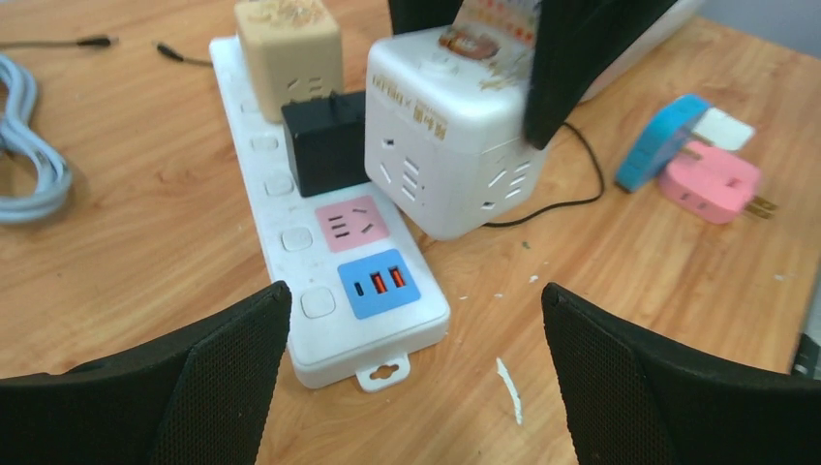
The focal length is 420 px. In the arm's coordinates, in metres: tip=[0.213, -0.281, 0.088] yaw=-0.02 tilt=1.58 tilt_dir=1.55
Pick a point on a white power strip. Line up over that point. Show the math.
White power strip: at (334, 234)
Where the gripper would land: (407, 374)
Error right in the picture ≈ -0.043 m
Error up in the picture ≈ 0.065 m
Picture right, in the arm's axes = (cos(yaw), sin(yaw)) = (cos(-0.02), sin(-0.02)) = (1.000, -0.020)
Picture up, in the arm's axes = (-sin(yaw), cos(yaw)) = (0.020, 1.000)
Move = error right * picture right + error up * picture up = -0.043 * (1.000, -0.020) + 0.065 * (0.020, 1.000) = (-0.042, 0.066) m
New position = tip + move = (0.213, -0.281) + (-0.042, 0.066) = (0.171, -0.215) m
Distance to move = sqrt((-0.042)^2 + 0.066^2) = 0.078 m
Already lined up (within 0.02 m)? 0.078 >= 0.02, so no
